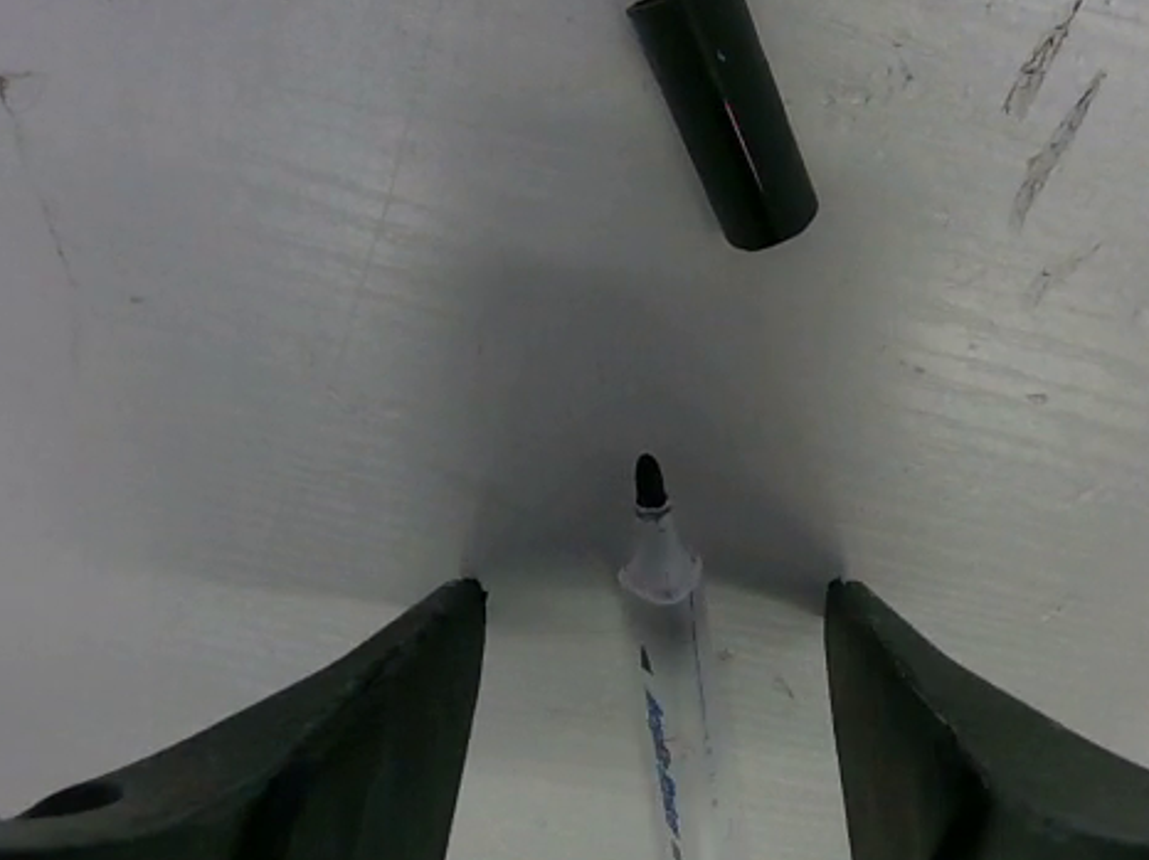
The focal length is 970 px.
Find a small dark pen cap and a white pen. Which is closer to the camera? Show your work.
Small dark pen cap: at (696, 28), depth ~ 10.5 cm
White pen: at (664, 572), depth ~ 14.9 cm
Comparison: 10.5 < 14.9
Closer to the camera: small dark pen cap
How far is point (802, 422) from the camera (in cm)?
13.7
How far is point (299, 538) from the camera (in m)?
0.145
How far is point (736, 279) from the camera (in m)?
0.126
